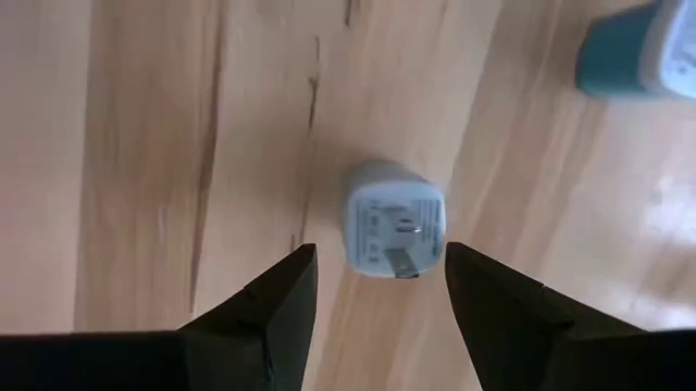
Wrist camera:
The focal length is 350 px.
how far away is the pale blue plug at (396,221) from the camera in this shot about 10.6 cm
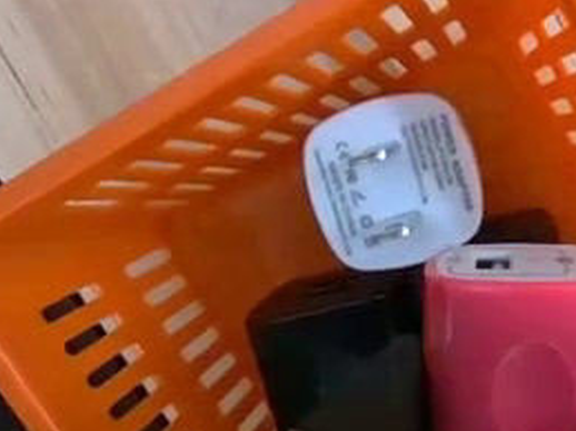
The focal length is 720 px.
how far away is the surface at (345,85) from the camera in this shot about 14.2 cm
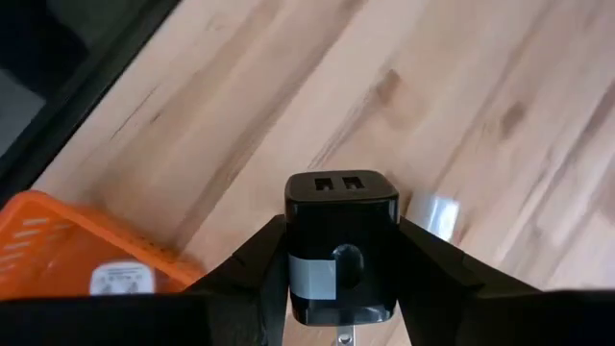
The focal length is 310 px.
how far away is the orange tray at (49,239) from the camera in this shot about 17.5 cm
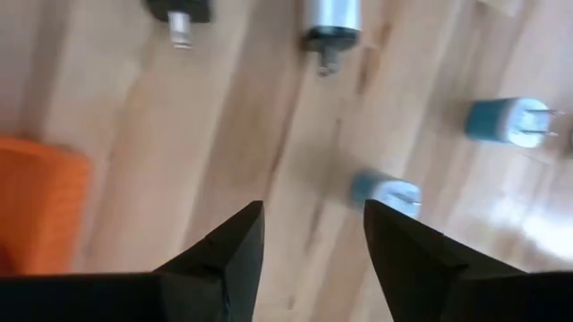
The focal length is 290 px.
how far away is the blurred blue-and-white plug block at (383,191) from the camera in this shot about 17.1 cm
